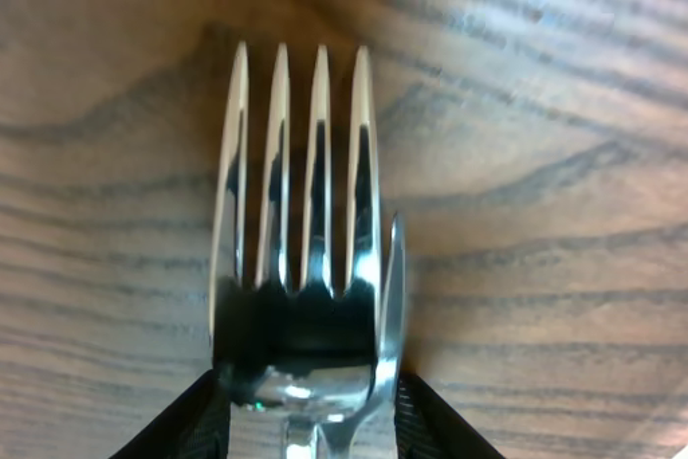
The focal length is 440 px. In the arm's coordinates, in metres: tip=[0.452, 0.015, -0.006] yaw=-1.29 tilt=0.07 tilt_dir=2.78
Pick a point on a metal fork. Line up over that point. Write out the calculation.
Metal fork: pixel (309, 379)
Spot straight below the gripper: (311, 389)
Error right in the picture ≈ 0.000 m
Error up in the picture ≈ 0.018 m
Picture right, in the arm's axes = (cos(yaw), sin(yaw)) = (cos(-1.29), sin(-1.29)) = (0.277, -0.961)
Picture up, in the arm's axes = (-sin(yaw), cos(yaw)) = (0.961, 0.277)
Move = error right × picture right + error up × picture up = 0.000 × (0.277, -0.961) + 0.018 × (0.961, 0.277) = (0.017, 0.005) m
New position = tip + move = (0.452, 0.015) + (0.017, 0.005) = (0.469, 0.020) m
Distance to move = √(0.017² + 0.005²) = 0.018 m
Lined up before the move (within 0.02 m)? 0.018 < 0.02, so yes
